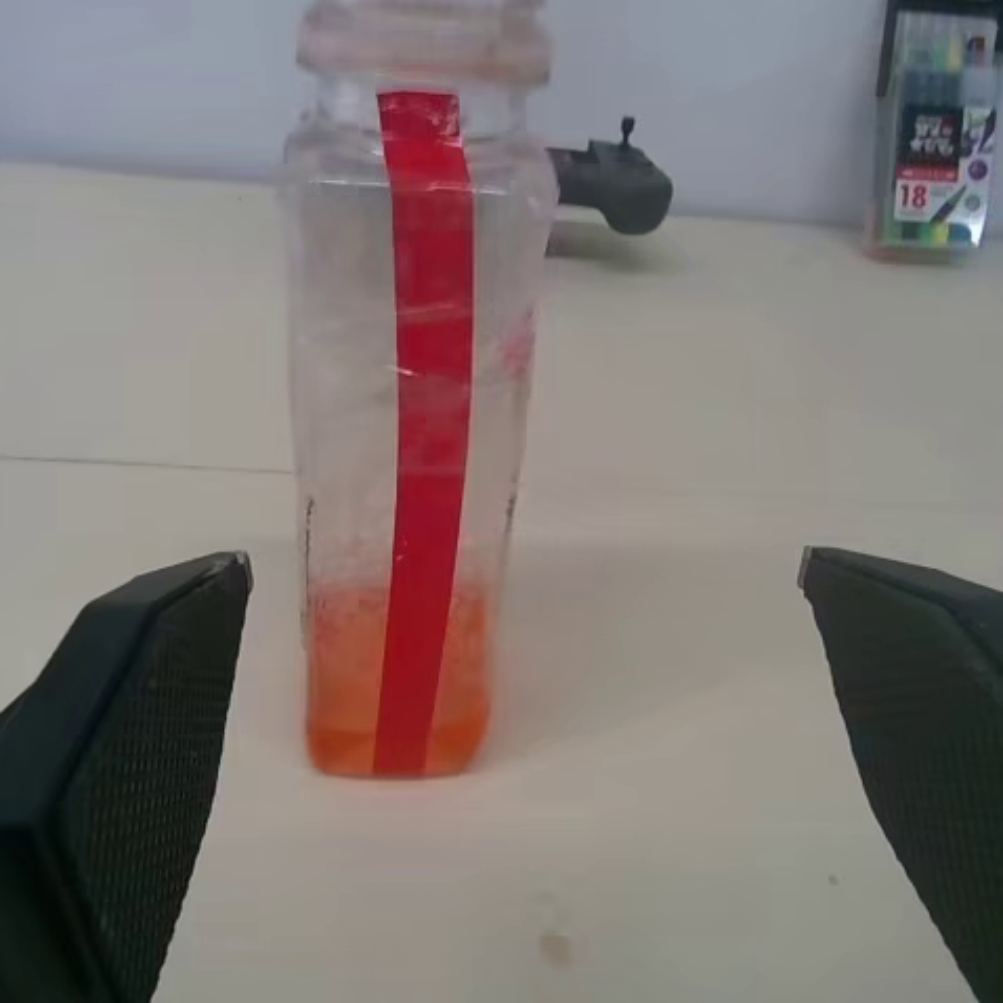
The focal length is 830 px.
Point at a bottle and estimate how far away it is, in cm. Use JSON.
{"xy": [420, 189], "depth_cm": 13.2}
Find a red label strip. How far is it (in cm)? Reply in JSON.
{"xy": [420, 122], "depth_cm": 13.6}
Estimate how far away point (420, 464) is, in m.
0.155
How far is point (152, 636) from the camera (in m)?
0.074
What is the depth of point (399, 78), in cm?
13.6
